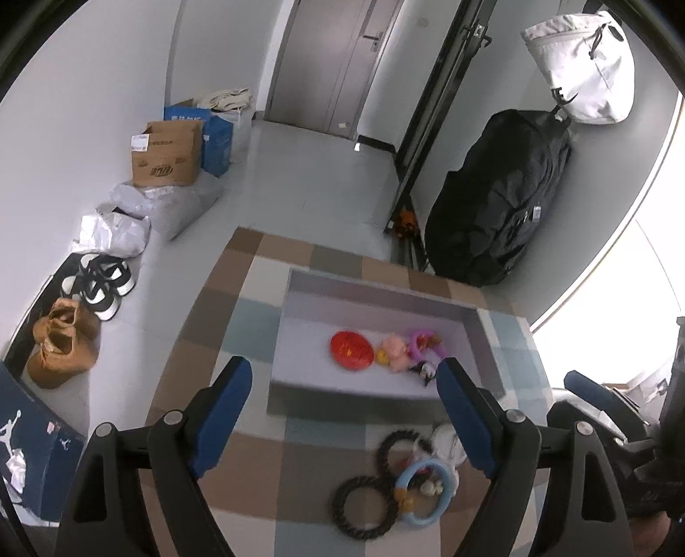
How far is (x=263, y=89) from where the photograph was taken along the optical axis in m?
1.907

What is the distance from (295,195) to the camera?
1269 millimetres

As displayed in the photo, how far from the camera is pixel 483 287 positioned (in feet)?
2.091

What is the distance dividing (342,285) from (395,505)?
18.1 centimetres

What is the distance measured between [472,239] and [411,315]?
1.179 ft

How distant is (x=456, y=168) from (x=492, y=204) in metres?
0.586

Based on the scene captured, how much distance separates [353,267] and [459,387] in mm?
255

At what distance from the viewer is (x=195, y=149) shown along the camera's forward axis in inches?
32.71

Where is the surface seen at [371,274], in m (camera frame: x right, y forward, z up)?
(0.036, 0.333, 0.005)

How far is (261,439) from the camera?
0.164 m

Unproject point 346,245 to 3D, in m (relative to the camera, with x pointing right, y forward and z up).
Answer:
(0.018, 1.094, 0.135)

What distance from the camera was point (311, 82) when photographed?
74.89 inches

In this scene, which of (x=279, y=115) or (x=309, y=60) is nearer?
(x=309, y=60)

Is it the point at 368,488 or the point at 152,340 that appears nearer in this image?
the point at 368,488

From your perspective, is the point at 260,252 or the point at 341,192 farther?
the point at 341,192

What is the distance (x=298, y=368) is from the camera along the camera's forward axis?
21.5 cm

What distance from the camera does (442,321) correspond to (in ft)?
0.838
